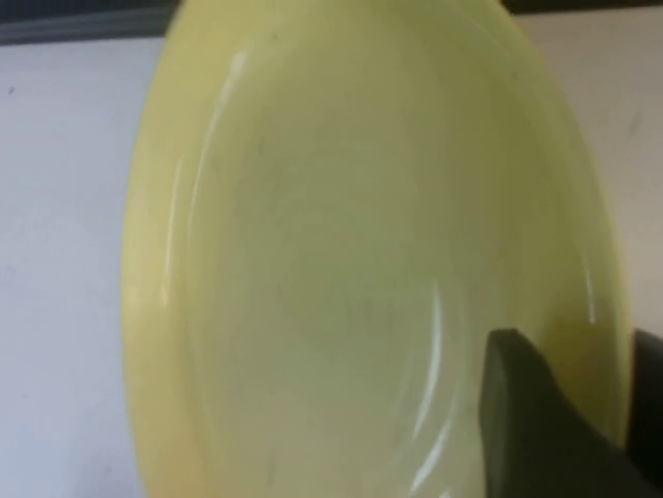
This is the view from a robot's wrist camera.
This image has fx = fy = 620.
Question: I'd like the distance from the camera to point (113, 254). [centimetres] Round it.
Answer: Its depth is about 27cm.

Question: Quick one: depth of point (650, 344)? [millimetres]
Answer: Somewhere near 106mm.

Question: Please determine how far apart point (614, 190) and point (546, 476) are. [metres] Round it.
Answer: About 0.10m apart.

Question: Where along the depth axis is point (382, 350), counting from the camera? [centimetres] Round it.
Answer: Somewhere near 18cm.

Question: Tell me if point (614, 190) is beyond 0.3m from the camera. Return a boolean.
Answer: False

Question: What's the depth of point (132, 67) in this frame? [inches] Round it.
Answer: Around 10in.

